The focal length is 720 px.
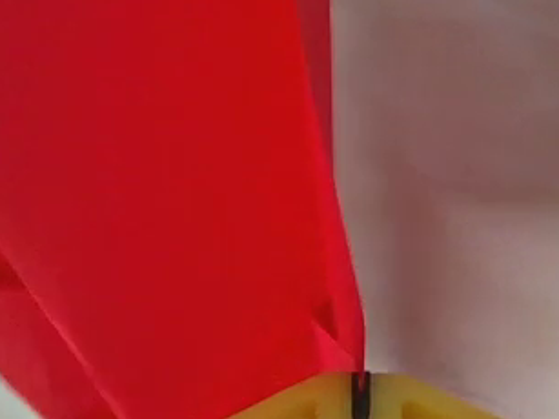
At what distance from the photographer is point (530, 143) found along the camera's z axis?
0.154 m

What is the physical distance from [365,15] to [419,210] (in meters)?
0.052

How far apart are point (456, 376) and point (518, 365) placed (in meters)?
0.016

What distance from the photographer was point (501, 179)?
0.159 meters

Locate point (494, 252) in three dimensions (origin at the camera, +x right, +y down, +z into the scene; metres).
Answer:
(0.049, 0.010, 0.162)

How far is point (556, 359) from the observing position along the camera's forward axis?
0.155 metres

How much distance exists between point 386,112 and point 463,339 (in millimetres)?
58

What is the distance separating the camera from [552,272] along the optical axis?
153 millimetres

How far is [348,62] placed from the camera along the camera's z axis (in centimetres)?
18.4

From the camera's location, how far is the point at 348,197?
0.187 metres

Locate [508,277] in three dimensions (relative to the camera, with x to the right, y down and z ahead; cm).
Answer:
(5.2, 1.6, 16.0)

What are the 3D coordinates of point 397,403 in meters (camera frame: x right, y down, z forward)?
(0.014, 0.022, 0.083)

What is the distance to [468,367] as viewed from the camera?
16.9cm

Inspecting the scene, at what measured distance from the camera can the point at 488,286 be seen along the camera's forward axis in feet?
0.537

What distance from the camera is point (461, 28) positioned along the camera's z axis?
16.2 cm

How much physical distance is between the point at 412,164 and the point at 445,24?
35 millimetres
